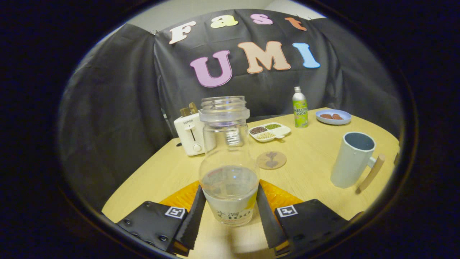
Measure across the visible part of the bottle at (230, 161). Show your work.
Actual size ≈ 4.9 cm
Edge pixels: (202, 161), (254, 161)
Apparent size = 254 − 202 = 52 px
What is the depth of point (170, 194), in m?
0.248
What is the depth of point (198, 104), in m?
0.792
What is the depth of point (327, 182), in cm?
16.8
